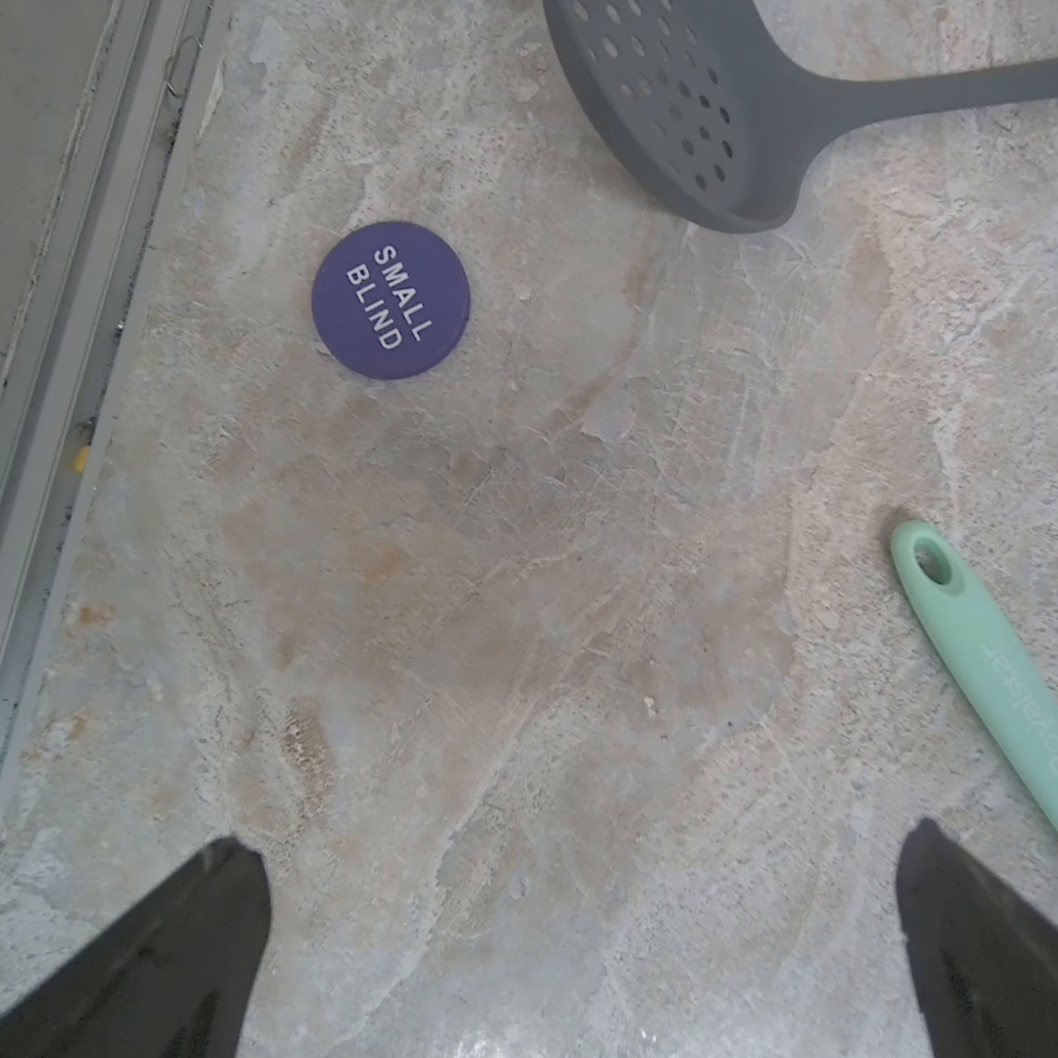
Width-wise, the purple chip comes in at 4.8 centimeters.
